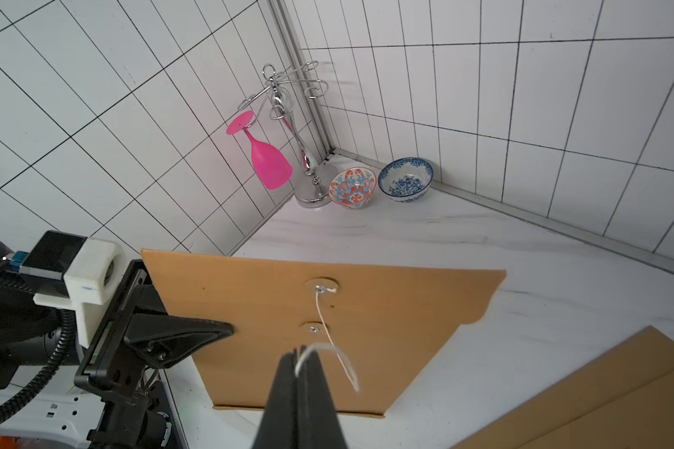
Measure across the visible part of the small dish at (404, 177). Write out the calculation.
Actual size ≈ 11.8 cm
Opposite edges: (378, 180), (431, 180)
Apparent size = 431 − 378 = 53 px
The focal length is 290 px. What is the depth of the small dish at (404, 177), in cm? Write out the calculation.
Depth = focal length × actual size / apparent size = 290 × 11.8 / 53 = 64.6 cm
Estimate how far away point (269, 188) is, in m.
0.726
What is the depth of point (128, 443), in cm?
45.1
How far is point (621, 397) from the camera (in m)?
0.356
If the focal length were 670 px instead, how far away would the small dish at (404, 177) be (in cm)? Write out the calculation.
Depth = focal length × actual size / apparent size = 670 × 11.8 / 53 = 149.2 cm
